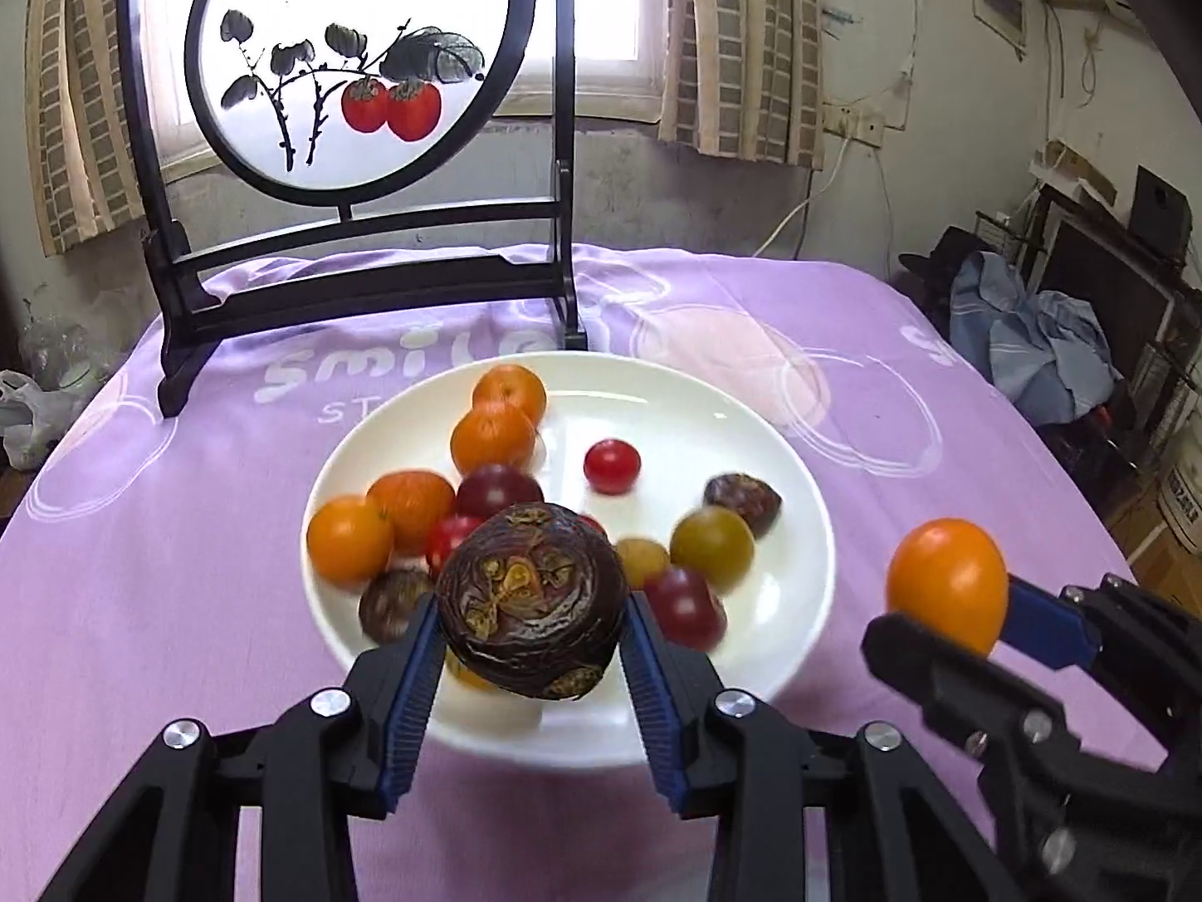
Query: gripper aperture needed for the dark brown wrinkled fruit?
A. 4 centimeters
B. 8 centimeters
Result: A
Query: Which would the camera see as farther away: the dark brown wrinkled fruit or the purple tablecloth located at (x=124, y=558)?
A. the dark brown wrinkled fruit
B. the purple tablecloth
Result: B
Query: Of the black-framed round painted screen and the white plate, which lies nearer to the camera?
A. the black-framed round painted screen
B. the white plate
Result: B
